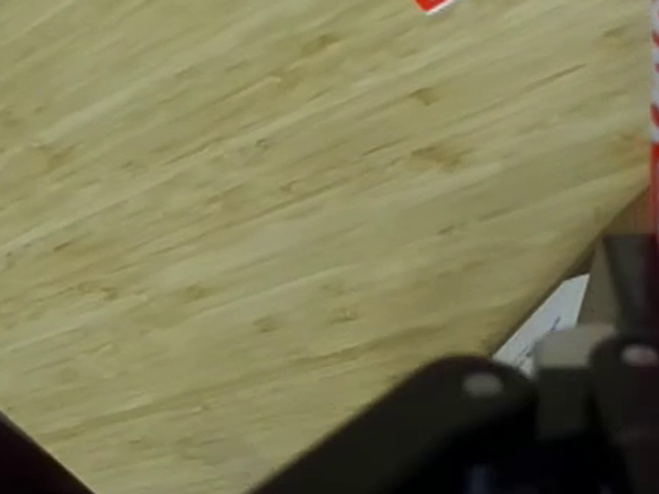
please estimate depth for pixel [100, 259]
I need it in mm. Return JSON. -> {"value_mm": 585}
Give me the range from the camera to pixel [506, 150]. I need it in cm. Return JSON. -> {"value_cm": 43.2}
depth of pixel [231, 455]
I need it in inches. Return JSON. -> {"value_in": 26.4}
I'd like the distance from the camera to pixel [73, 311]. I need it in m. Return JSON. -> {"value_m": 0.627}
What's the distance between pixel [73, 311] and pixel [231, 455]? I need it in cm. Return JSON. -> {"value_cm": 12.5}
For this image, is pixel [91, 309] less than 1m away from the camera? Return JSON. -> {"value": true}
